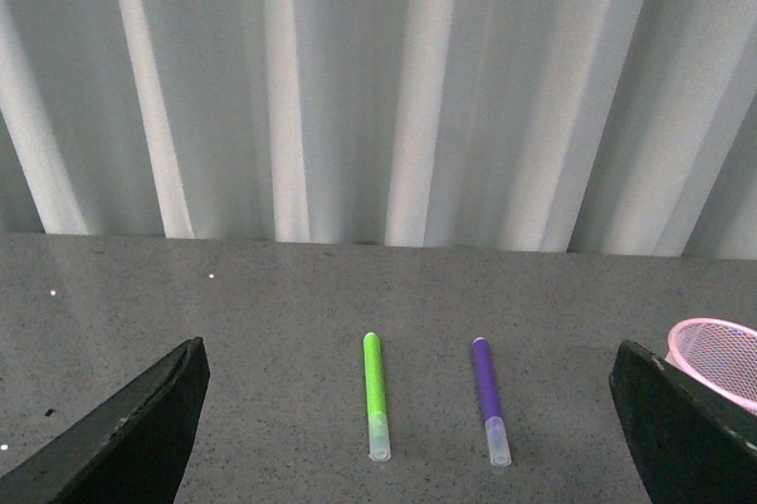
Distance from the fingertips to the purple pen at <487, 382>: 37.6 centimetres.
